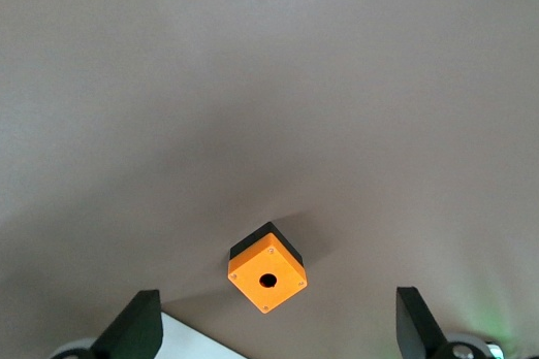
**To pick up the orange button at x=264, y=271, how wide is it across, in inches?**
3.1 in

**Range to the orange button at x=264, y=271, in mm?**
507 mm

